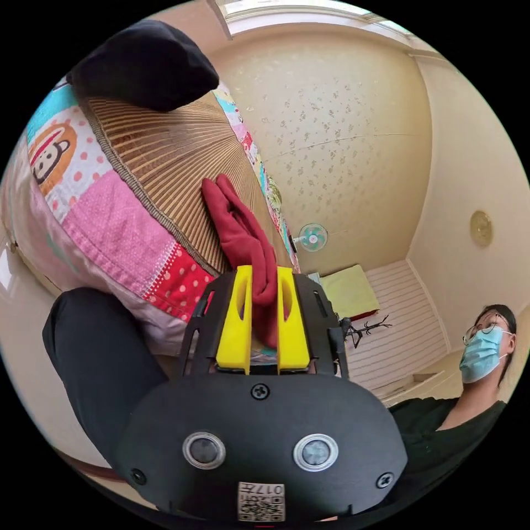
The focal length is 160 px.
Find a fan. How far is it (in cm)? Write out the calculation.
Pixel: (313, 236)
Edges: (309, 223), (309, 251)
Size in the image = 251 − 223 = 28 px
Actual size ≈ 40.1 cm
Depth = focal length × actual size ÷ size in the image = 160 × 40.1 ÷ 28 = 229.1 cm
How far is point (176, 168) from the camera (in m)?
0.212
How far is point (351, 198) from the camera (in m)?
2.002
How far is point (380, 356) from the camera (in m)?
2.289
